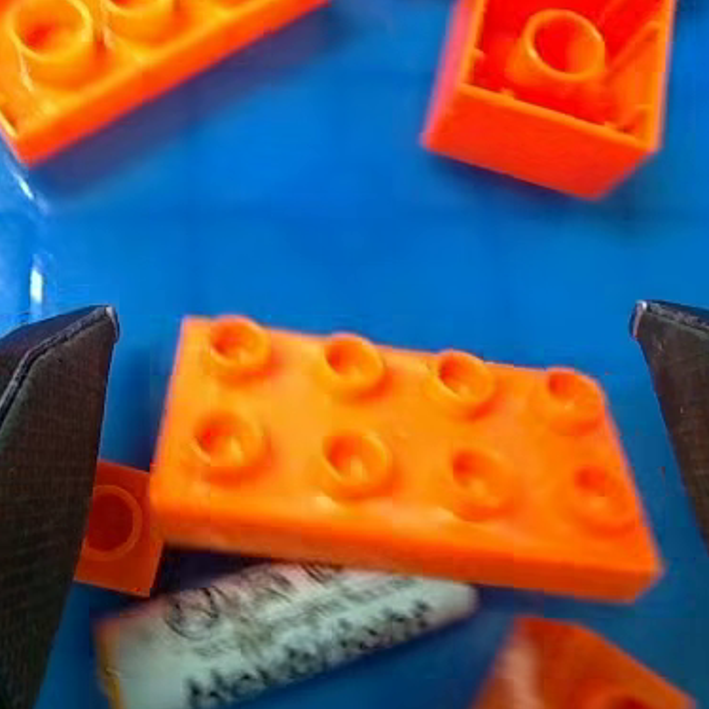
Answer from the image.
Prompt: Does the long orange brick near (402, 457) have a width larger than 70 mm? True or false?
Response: False.

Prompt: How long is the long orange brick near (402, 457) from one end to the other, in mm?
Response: 59 mm.

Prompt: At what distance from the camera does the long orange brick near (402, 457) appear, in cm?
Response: 9.3 cm.

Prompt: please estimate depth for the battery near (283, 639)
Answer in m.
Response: 0.092 m.

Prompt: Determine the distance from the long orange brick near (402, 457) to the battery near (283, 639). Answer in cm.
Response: 2.7 cm.

